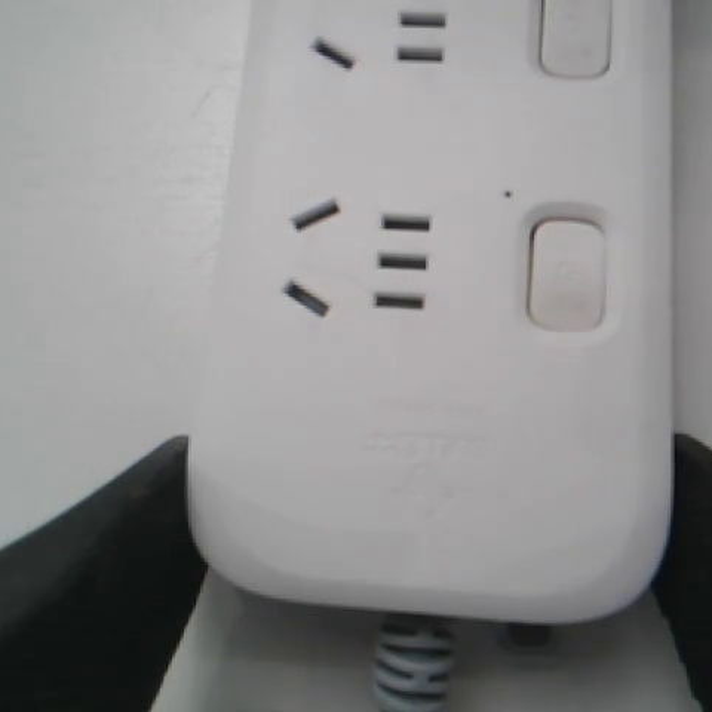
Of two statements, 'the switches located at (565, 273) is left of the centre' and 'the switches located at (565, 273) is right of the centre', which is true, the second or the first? the second
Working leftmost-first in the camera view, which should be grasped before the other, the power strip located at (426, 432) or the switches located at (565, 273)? the power strip
